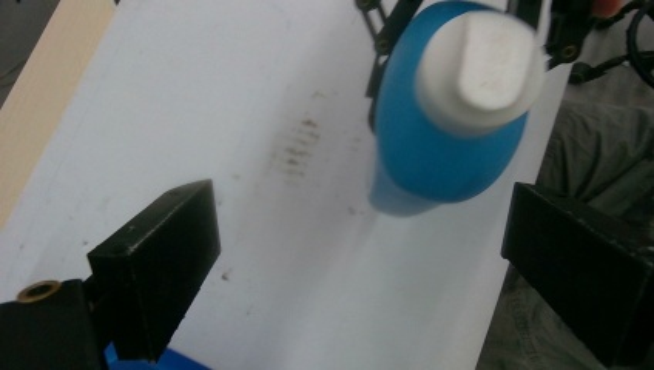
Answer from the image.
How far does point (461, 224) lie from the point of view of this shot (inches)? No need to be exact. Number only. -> 13
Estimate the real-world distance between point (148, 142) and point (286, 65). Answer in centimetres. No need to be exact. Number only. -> 17
